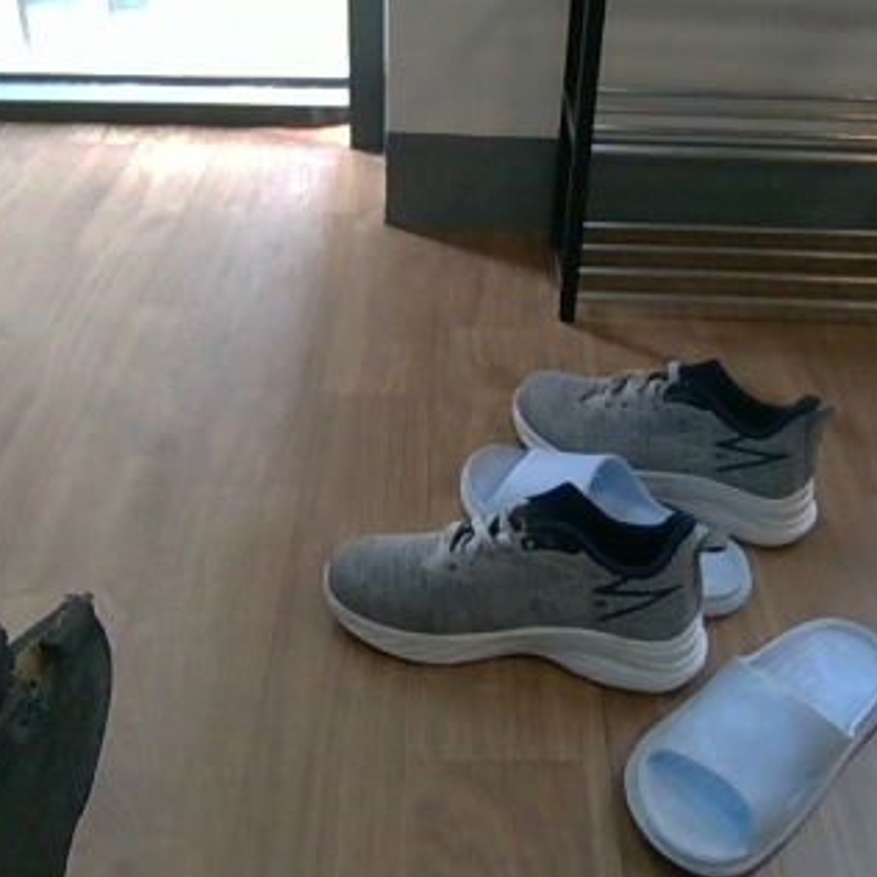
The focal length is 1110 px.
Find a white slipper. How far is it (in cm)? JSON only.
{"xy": [722, 778], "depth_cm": 63.0}
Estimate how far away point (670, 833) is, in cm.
61.2
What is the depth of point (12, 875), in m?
0.082
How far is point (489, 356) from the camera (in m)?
1.076
